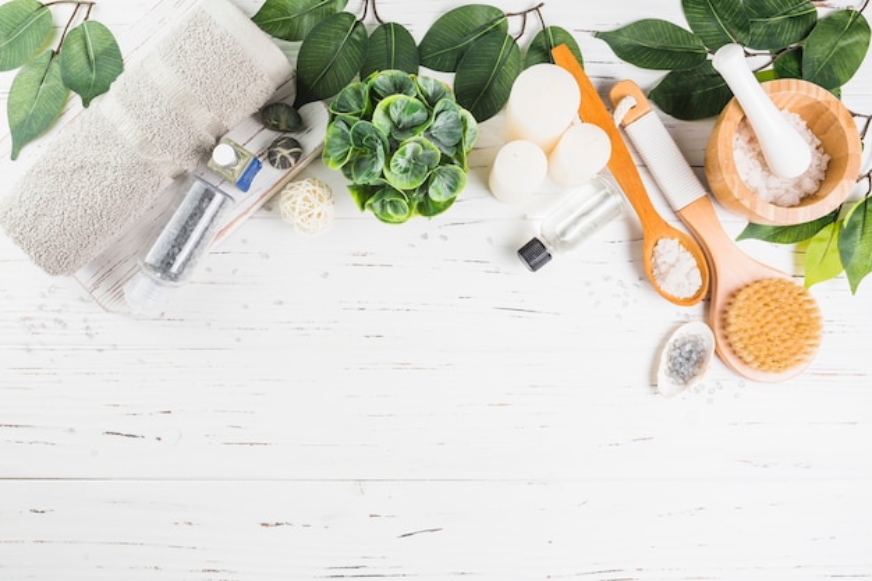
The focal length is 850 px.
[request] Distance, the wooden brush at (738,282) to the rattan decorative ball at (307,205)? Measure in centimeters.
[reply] 35.0 cm
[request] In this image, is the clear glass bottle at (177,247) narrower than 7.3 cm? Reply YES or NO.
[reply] YES
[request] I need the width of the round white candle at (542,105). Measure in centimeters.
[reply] 5.8 cm
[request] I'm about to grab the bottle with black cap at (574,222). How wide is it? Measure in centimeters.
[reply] 3.5 cm
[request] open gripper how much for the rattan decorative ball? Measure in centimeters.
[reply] 4.5 cm
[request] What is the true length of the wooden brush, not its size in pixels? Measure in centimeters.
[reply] 27.2 cm
